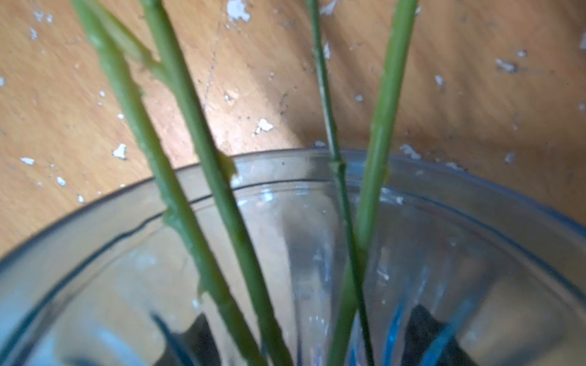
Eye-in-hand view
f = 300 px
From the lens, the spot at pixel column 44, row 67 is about 0.13m away.
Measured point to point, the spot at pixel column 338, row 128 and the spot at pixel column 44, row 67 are 0.13m apart.
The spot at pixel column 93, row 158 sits 0.14m from the camera.
